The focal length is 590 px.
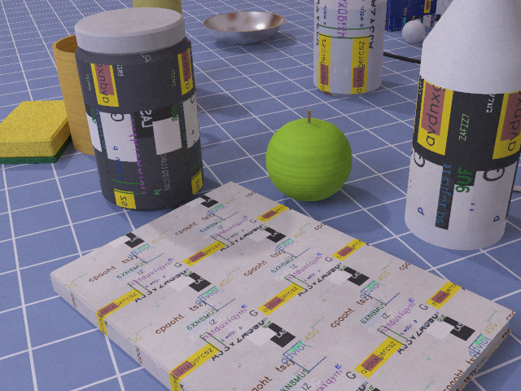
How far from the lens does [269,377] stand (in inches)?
11.48

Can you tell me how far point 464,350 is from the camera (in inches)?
11.90

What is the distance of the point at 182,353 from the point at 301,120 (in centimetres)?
21.0

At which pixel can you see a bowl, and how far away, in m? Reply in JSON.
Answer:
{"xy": [244, 24], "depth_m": 0.898}

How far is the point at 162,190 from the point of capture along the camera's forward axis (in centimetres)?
44.6

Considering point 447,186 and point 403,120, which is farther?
point 403,120

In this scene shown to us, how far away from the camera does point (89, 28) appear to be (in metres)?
0.403

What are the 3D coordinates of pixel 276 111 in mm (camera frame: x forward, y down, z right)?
(626, -90, 17)

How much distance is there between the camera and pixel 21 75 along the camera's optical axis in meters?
0.762

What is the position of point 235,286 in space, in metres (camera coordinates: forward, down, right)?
(0.354, 0.055, -0.015)

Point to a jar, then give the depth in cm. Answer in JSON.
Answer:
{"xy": [141, 106], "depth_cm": 41.0}

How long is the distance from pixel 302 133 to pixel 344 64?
22.7 centimetres

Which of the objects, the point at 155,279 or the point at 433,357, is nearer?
the point at 433,357

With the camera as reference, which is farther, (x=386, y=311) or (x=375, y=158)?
(x=375, y=158)

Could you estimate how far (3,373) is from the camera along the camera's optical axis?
1.047 feet

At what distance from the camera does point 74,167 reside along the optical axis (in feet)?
1.736

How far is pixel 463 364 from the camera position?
29.4cm

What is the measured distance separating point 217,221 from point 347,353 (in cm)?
15.0

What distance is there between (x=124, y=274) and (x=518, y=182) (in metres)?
0.319
